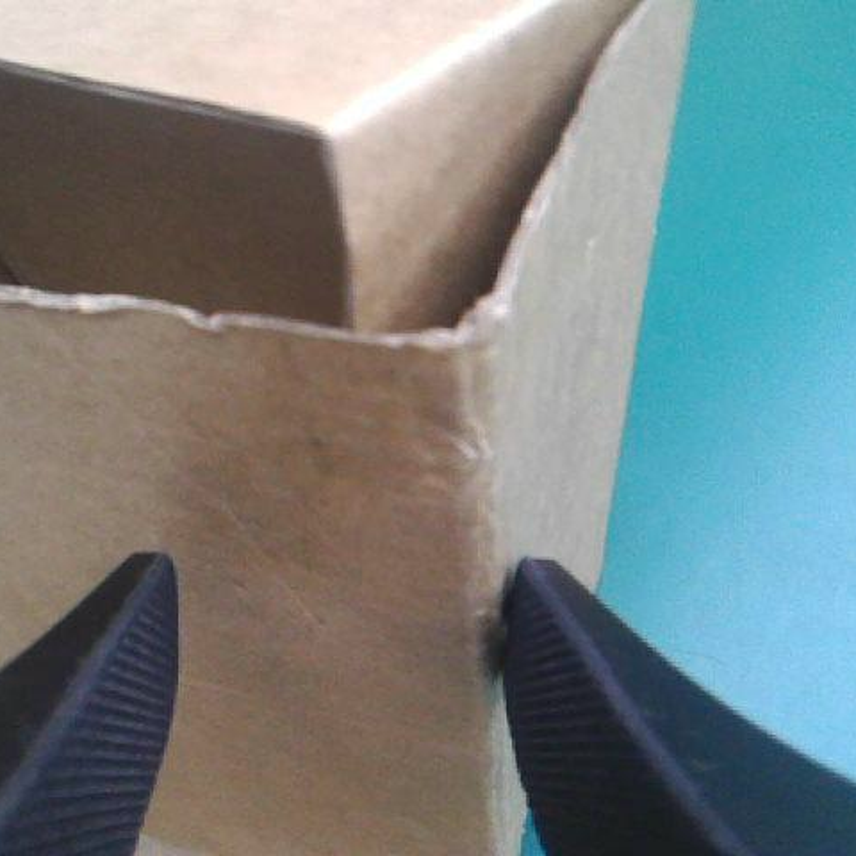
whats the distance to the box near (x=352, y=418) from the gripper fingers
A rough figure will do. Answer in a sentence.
The gap from the gripper tips to the box near (x=352, y=418) is around 0.04 m.

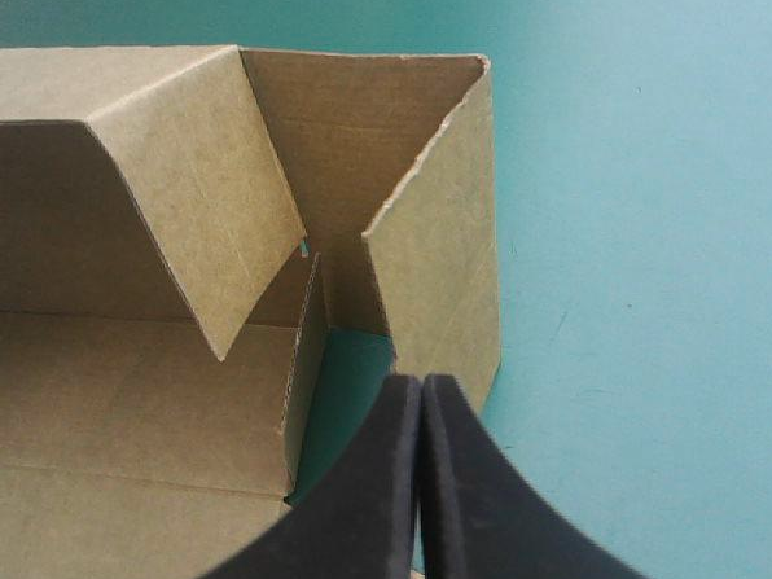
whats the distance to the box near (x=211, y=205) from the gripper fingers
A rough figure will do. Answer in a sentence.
The gap from the gripper tips to the box near (x=211, y=205) is around 0.15 m.

